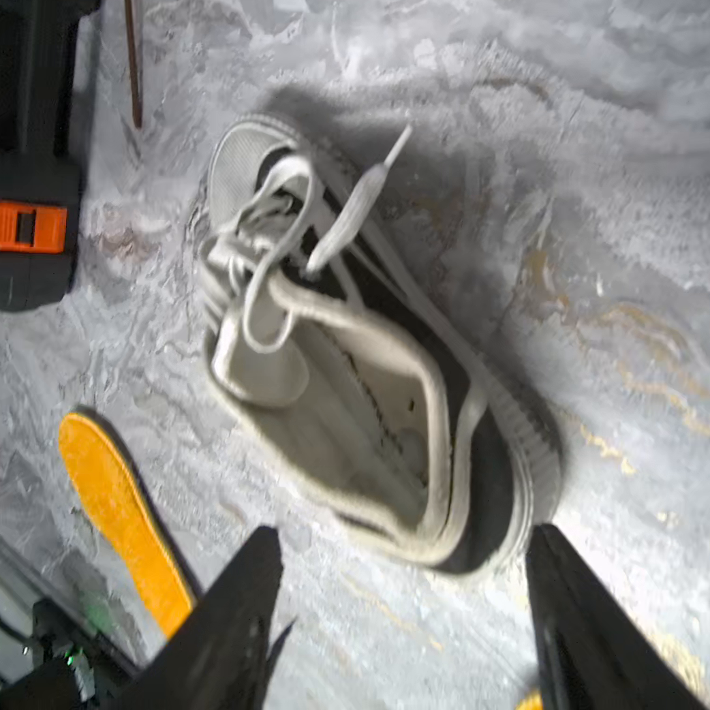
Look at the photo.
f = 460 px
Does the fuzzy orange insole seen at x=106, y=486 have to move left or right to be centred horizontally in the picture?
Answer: Right
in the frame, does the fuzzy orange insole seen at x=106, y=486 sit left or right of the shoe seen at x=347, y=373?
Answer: Left
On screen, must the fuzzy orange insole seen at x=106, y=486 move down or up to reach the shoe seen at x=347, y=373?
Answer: Up
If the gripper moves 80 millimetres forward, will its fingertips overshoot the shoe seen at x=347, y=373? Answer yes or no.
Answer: No
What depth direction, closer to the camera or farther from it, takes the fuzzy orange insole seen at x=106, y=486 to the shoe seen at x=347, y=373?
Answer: Closer
